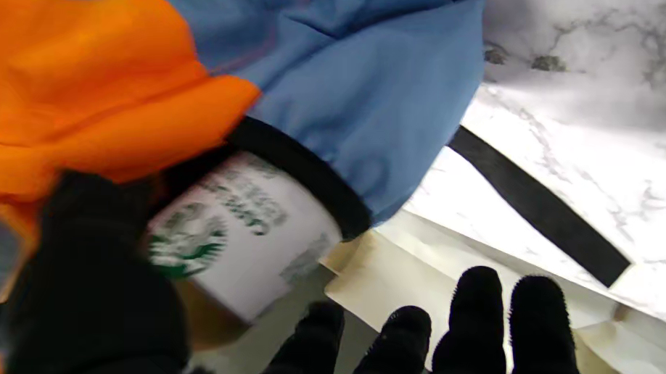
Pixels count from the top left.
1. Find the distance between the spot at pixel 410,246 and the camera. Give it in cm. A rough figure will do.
68 cm
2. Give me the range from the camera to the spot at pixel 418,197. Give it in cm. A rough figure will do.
41 cm
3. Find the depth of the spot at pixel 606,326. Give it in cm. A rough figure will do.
51 cm
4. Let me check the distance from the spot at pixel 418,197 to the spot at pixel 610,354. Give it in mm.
350 mm
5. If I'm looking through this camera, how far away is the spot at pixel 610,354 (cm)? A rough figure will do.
49 cm
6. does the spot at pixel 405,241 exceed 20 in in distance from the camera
yes
